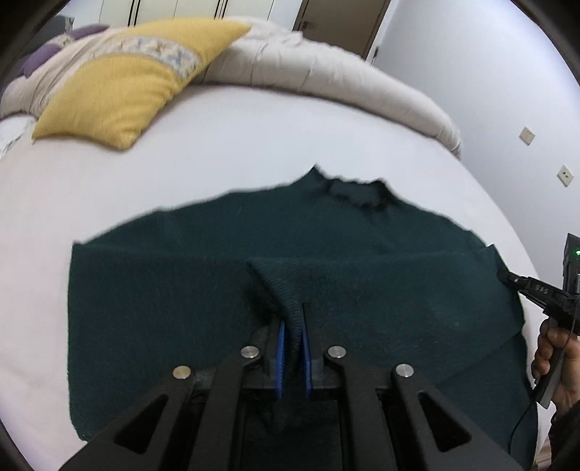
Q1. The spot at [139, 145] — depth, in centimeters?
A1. Approximately 22.4 cm.

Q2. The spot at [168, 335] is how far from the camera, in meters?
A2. Approximately 0.111 m.

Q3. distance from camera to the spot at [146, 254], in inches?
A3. Approximately 5.1 in.

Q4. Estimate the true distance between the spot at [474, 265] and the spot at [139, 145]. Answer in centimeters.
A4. Approximately 46.8 cm.

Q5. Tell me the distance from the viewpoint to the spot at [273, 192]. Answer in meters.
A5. Approximately 0.202 m.

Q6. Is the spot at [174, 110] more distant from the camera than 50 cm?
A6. No.

